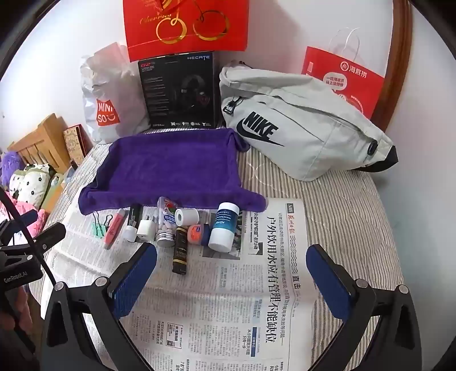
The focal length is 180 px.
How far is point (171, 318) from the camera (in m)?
0.191
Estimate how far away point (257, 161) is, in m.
0.408
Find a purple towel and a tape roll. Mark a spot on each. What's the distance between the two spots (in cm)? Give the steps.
Purple towel: pixel (190, 168), depth ≈ 38.1 cm
Tape roll: pixel (185, 217), depth ≈ 27.3 cm
Difference in the image plane ≈ 9.6 cm
Depth difference = 38.1 - 27.3 = 10.8 cm
Straight-line distance = √(difference in the image plane² + depth difference²) = √(9.6² + 10.8²) = 14.4 cm
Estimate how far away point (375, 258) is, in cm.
25.1
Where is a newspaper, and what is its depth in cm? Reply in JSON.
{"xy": [239, 311], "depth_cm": 20.4}
